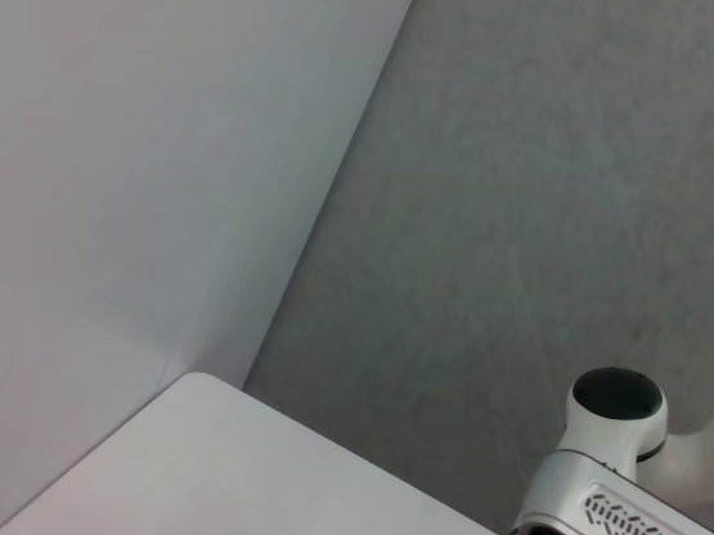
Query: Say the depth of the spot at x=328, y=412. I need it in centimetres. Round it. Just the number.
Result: 121
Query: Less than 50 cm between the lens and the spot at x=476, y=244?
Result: No.
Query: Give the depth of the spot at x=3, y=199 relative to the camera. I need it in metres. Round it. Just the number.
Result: 0.39
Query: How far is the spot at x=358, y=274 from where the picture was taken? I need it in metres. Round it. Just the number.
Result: 1.12
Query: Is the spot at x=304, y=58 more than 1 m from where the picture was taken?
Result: No.
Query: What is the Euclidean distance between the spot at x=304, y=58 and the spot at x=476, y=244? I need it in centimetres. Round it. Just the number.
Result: 43
